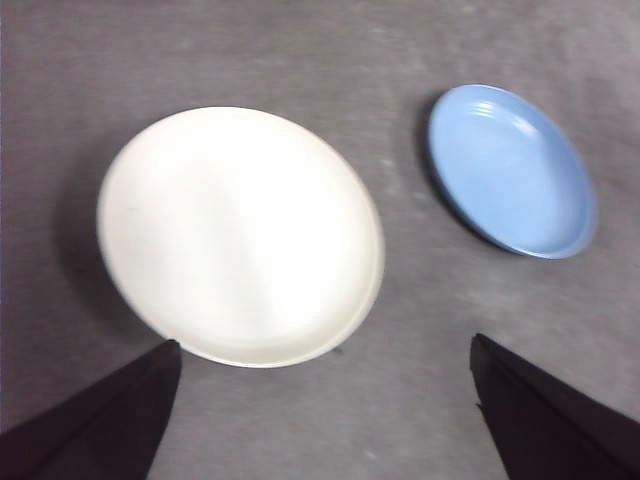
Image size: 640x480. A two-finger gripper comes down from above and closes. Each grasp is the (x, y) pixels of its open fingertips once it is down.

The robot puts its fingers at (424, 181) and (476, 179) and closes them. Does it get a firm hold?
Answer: Yes

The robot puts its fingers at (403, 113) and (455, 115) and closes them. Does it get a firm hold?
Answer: No

